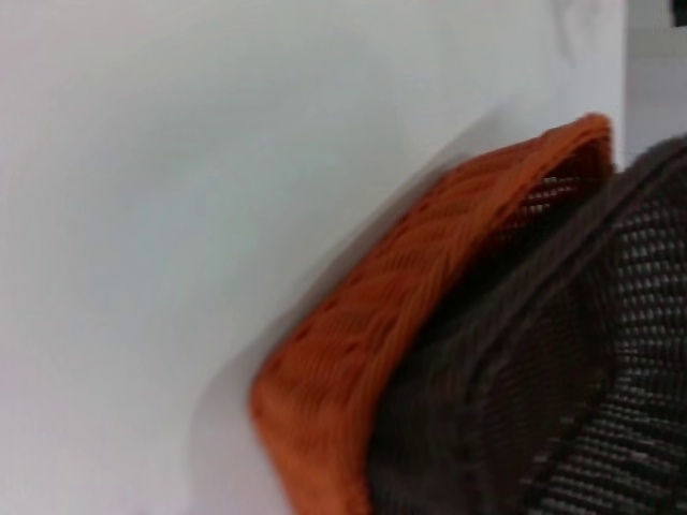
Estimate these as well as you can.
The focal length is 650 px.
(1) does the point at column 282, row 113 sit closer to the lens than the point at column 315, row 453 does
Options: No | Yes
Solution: No
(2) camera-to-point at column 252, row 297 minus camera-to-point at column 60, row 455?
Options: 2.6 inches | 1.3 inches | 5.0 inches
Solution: 2.6 inches
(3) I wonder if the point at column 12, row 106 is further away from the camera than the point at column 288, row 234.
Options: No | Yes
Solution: No
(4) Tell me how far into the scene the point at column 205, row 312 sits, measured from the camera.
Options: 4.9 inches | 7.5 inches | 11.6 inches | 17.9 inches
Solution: 11.6 inches
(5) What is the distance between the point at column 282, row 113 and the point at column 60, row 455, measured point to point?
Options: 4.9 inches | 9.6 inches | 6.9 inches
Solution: 6.9 inches
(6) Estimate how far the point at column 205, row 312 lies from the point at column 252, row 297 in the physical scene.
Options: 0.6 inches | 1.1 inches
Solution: 1.1 inches
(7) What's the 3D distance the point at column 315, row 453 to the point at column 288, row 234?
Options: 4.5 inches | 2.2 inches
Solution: 4.5 inches
